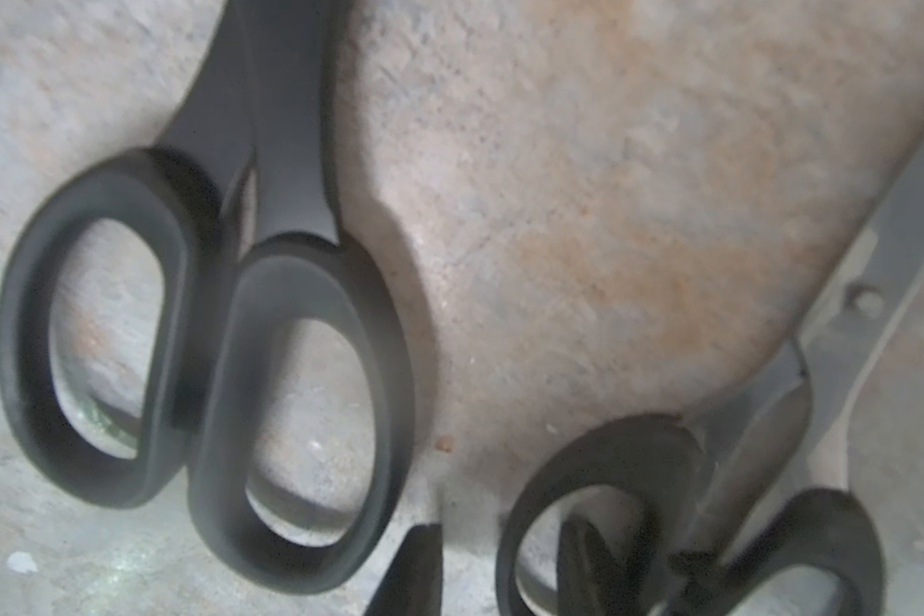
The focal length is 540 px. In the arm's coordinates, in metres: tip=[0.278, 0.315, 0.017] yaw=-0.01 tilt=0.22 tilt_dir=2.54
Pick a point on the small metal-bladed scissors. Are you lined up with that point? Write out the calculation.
Small metal-bladed scissors: pixel (742, 520)
Going straight down, the gripper lands at: (506, 537)
Gap right in the image ≈ 0.038 m
Gap up in the image ≈ 0.012 m
Image right, in the arm's axes = (cos(yaw), sin(yaw)) = (cos(-0.01), sin(-0.01)) = (1.000, -0.010)
Image up, in the arm's axes = (-sin(yaw), cos(yaw)) = (0.010, 1.000)
Move = gap right × image right + gap up × image up = 0.038 × (1.000, -0.010) + 0.012 × (0.010, 1.000) = (0.038, 0.012) m
Target = tip + move = (0.278, 0.315) + (0.038, 0.012) = (0.316, 0.327) m
Length of the move = √(0.038² + 0.012²) = 0.040 m
Lined up (within 0.02 m)? 0.040 ≥ 0.02, so no
